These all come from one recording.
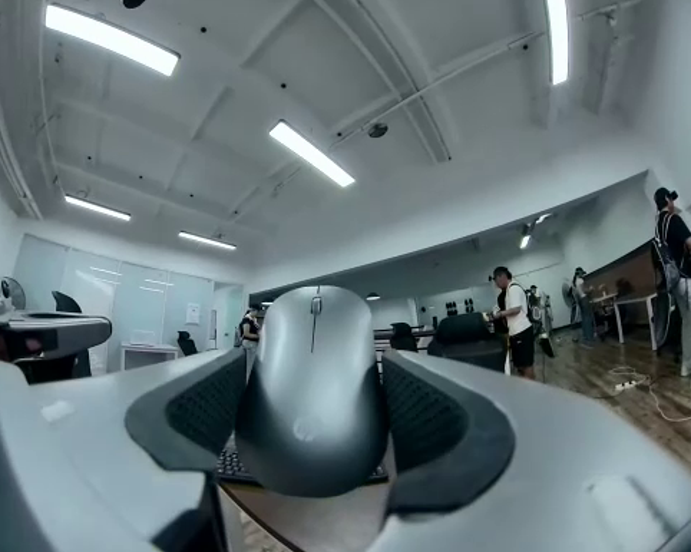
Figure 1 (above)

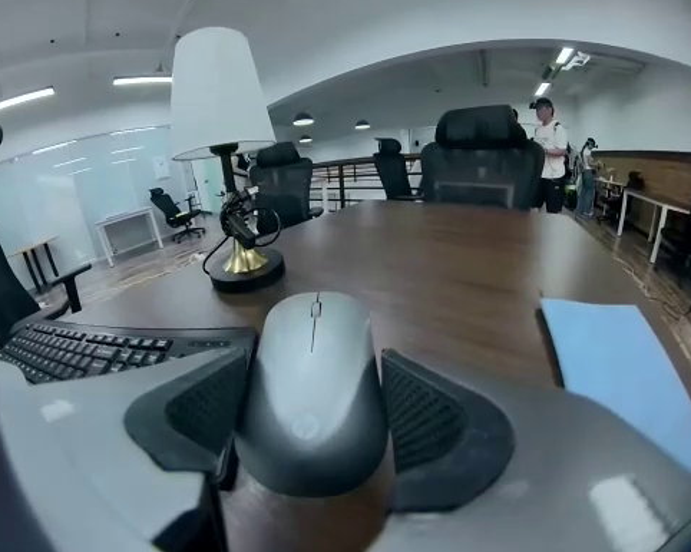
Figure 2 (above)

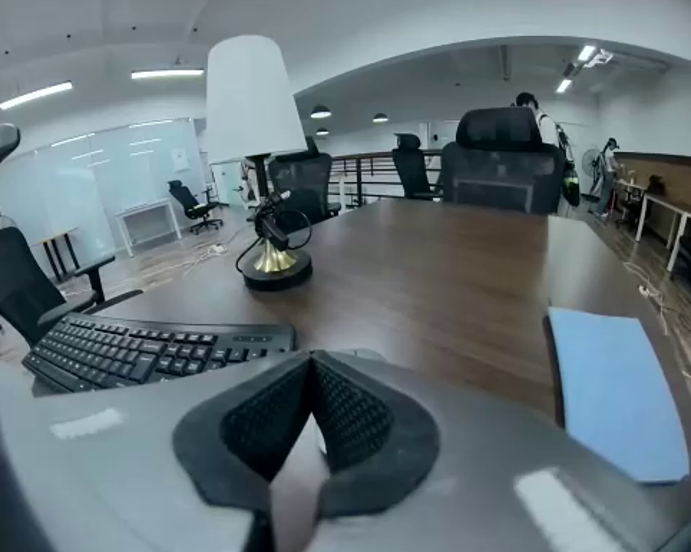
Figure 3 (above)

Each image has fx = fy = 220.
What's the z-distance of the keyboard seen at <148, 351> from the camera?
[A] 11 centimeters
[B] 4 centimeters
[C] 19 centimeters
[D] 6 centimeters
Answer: [C]
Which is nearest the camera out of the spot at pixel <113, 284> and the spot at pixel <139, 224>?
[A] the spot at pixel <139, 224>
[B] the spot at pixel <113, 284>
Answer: [B]
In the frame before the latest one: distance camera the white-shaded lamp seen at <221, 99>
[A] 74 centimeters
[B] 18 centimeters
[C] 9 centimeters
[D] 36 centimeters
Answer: [B]
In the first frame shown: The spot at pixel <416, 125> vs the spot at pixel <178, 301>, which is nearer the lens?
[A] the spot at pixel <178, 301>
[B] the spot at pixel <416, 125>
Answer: [B]
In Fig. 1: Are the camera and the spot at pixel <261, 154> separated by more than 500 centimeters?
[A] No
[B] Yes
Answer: [A]
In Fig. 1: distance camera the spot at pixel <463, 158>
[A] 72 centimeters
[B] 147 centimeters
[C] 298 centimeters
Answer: [C]
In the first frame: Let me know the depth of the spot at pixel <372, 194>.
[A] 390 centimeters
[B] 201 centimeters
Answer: [A]
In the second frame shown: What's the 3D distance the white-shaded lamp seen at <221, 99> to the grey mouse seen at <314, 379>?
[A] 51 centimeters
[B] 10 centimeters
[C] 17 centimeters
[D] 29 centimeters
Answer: [D]
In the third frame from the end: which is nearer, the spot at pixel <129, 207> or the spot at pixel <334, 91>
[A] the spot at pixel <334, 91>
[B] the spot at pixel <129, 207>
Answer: [A]
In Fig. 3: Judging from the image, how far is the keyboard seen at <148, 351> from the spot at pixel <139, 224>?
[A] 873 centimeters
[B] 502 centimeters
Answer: [B]
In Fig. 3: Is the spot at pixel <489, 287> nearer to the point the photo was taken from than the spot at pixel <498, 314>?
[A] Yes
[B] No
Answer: [B]
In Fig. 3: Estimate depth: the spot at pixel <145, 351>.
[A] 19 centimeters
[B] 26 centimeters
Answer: [A]
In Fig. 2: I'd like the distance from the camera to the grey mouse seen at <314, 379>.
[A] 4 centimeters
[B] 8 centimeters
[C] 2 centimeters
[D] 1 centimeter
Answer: [B]
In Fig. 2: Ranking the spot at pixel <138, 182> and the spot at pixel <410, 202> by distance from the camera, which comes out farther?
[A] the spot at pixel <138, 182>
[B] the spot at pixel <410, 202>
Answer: [A]
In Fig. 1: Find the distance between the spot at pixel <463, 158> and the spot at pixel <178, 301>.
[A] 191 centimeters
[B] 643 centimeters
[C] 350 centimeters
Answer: [B]
